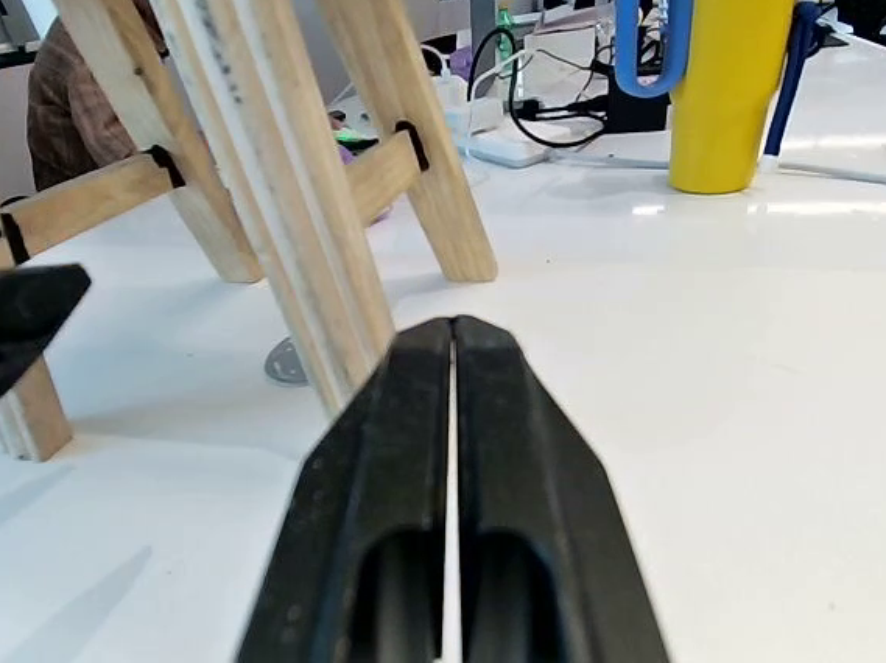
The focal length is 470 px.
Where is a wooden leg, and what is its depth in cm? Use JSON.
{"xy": [101, 21], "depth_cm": 26.5}
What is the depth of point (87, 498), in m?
0.22
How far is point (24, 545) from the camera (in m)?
0.20
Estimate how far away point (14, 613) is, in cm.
17.4
